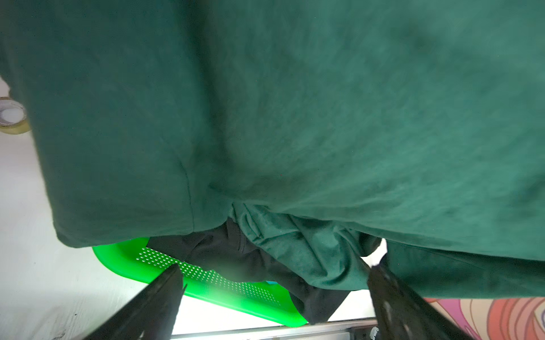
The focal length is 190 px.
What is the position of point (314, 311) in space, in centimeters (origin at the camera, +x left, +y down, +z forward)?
(-6.2, 20.5, 28.8)

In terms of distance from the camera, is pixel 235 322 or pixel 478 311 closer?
pixel 235 322

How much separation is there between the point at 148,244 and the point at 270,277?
200 millimetres

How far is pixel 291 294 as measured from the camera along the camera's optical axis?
31.5cm

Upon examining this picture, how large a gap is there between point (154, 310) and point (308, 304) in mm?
272

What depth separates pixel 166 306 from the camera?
8.3cm

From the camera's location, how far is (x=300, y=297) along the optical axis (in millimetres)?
292

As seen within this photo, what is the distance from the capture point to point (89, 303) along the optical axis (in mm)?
260

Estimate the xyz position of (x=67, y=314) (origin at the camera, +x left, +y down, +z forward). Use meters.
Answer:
(0.268, 0.179, 0.247)

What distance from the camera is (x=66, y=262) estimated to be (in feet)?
0.847

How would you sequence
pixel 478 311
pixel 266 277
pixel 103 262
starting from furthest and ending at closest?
pixel 478 311 > pixel 266 277 > pixel 103 262

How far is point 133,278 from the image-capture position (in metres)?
0.218

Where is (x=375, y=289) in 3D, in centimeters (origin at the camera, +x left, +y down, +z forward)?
(-4.7, 5.3, 8.9)

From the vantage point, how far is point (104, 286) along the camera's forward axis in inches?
10.67

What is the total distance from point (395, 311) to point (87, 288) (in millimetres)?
372

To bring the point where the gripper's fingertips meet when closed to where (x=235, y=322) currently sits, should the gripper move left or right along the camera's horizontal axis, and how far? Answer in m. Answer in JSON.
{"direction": "left", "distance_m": 0.070}

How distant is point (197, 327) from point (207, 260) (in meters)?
0.127

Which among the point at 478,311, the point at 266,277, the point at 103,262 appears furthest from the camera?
the point at 478,311

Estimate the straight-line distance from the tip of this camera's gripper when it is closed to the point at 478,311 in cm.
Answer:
86.4

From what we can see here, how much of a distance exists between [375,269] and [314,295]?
0.797ft

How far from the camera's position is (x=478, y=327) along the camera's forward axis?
1.862ft

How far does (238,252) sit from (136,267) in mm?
137

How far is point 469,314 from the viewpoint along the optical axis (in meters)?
0.590

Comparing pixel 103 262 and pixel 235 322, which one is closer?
pixel 103 262

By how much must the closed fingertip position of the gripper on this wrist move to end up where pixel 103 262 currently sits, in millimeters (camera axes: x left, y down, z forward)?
(186, 48, 113)
